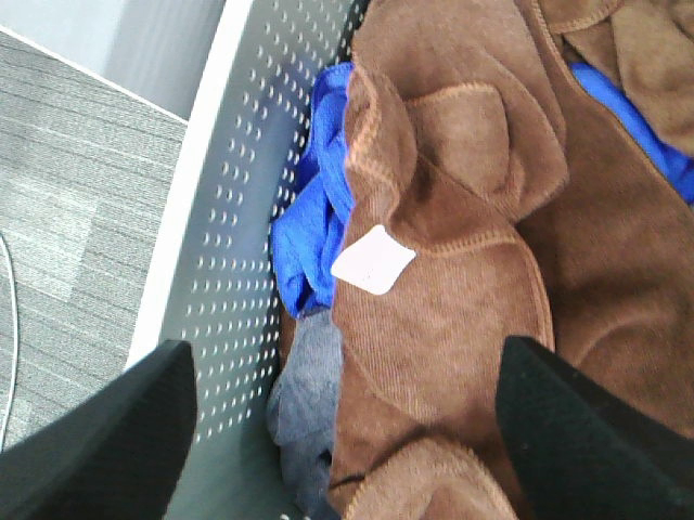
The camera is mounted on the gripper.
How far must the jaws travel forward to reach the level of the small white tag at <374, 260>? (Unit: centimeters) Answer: 10.5cm
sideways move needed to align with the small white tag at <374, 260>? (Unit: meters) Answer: 0.014m right
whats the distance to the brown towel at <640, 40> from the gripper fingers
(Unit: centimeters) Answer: 23.2cm
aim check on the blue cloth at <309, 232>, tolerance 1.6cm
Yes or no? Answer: no
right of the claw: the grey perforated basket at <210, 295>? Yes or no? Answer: no
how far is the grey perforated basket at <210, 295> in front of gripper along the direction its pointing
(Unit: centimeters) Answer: 11.5cm
